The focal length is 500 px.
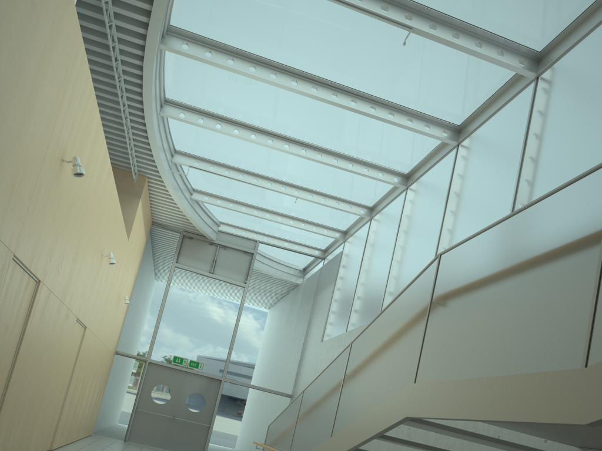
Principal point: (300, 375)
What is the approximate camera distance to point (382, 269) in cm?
948

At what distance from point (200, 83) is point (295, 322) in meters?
7.11

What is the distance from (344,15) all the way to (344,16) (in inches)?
0.7

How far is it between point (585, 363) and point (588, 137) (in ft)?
12.8

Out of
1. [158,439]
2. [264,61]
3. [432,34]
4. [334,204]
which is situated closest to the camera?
[432,34]

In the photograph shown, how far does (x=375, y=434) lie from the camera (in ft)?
13.1

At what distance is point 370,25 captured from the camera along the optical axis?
5.93m

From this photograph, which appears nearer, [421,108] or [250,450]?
[421,108]

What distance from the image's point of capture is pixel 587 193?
2.39 metres

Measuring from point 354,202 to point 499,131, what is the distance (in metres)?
4.49

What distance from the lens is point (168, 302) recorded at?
42.8 ft

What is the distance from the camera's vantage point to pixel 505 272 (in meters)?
2.87

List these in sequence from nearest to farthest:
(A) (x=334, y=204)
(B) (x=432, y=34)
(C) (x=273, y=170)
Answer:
(B) (x=432, y=34)
(C) (x=273, y=170)
(A) (x=334, y=204)

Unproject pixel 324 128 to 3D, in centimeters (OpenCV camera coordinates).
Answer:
(38, -406, 822)

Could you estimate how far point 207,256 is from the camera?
1342cm

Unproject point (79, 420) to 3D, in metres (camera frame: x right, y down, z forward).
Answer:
(-4.33, 0.90, 9.74)

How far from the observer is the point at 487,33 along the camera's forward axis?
5.75 metres

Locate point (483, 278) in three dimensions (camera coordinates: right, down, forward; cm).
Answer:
(112, -59, 308)

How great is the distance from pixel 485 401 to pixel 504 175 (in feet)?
15.0

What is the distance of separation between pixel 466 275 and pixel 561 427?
1.12m

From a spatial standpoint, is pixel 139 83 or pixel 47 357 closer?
pixel 47 357

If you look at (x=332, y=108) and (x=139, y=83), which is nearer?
(x=139, y=83)

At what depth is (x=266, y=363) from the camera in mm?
13620
